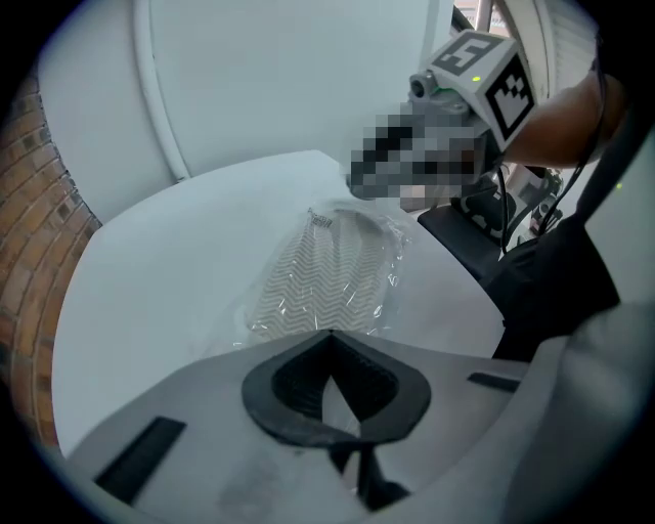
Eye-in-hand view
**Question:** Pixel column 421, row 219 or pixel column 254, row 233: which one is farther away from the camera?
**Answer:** pixel column 421, row 219

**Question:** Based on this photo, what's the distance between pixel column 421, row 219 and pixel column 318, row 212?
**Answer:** 0.78 m

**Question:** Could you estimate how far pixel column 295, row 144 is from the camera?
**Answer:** 0.45 m

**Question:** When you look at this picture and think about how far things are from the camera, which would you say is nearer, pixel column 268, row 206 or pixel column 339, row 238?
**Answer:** pixel column 339, row 238

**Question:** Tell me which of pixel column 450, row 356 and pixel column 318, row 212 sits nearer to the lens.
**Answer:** pixel column 450, row 356

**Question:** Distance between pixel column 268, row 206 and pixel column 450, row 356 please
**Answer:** 0.32 m

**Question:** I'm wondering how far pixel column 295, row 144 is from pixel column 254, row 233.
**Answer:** 0.44 m

